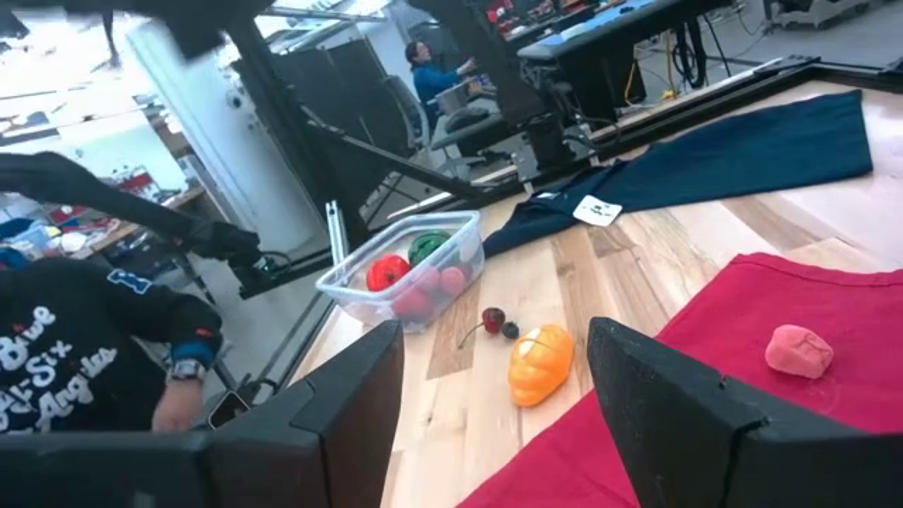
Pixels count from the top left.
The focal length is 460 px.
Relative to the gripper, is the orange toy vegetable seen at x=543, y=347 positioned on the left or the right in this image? Right.
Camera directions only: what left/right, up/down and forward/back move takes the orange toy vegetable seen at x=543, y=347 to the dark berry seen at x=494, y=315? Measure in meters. Left by 0.03 m; up by 0.01 m; forward by 0.09 m.
